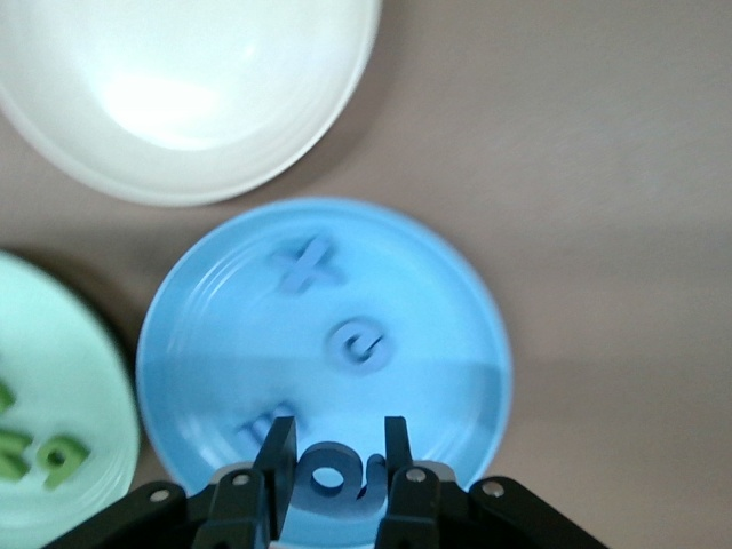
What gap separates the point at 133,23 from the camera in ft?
0.76

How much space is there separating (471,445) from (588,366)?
8.2 centimetres

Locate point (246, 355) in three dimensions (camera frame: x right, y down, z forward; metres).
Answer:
(-0.069, 0.044, 0.248)

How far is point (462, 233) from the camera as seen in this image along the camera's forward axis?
0.24 meters

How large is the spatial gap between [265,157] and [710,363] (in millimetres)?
273

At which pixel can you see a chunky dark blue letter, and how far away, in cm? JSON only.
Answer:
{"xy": [333, 474], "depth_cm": 15.5}

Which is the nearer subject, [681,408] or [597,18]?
[597,18]

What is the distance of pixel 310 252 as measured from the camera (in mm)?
231

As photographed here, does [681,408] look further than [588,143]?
Yes

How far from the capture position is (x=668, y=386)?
254 millimetres

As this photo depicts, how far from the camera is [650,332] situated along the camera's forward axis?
0.25 metres

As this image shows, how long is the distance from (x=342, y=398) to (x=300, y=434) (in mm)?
34

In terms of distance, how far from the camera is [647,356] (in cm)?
25.2

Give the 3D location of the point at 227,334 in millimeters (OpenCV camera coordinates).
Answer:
(-78, 32, 244)

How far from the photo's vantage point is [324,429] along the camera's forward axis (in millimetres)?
256

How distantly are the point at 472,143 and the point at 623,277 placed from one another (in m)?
0.11

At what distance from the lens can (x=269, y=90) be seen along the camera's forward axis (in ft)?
0.76
